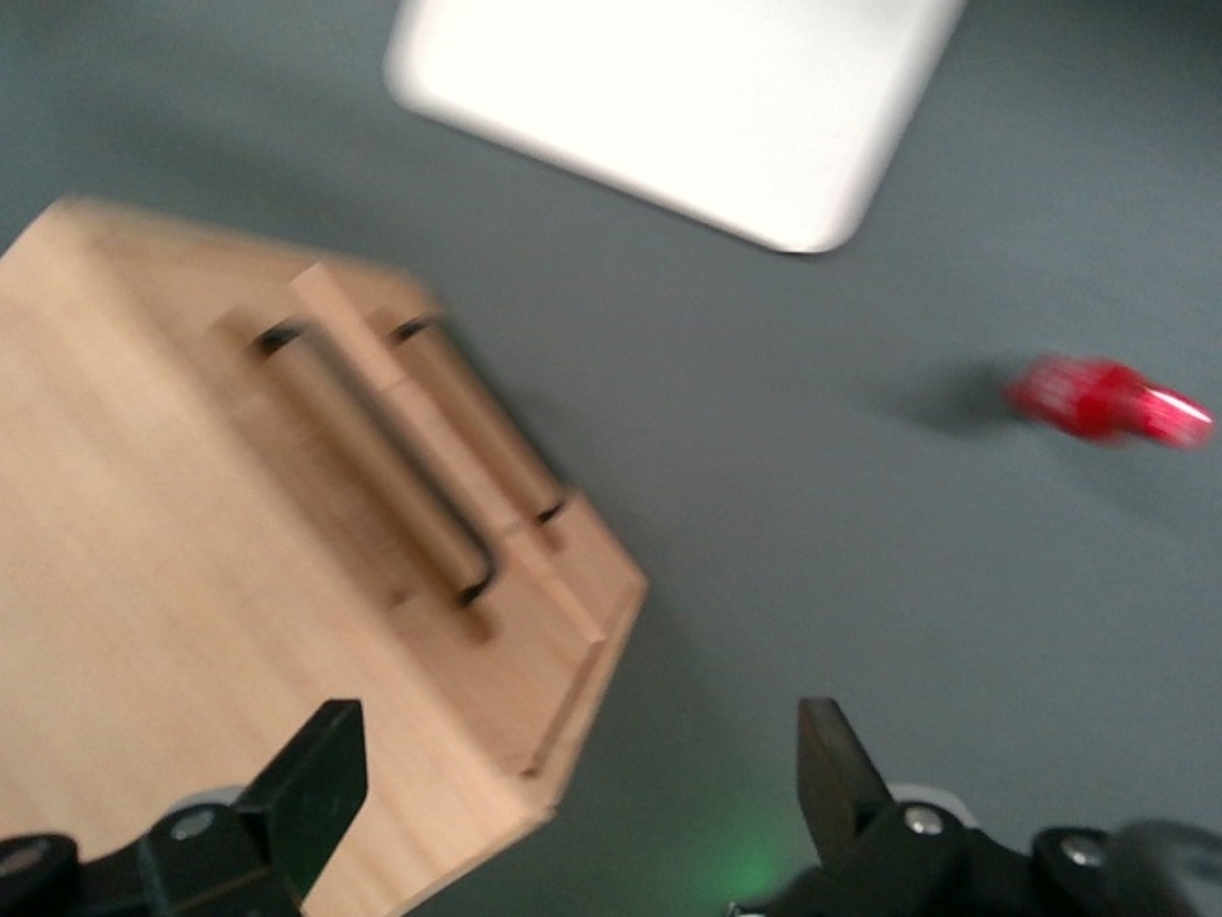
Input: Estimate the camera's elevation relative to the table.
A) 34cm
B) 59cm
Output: B) 59cm
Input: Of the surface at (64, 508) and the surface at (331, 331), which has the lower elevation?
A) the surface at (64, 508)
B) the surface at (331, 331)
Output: B) the surface at (331, 331)
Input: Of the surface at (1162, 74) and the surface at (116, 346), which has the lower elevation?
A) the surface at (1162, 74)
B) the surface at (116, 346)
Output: A) the surface at (1162, 74)
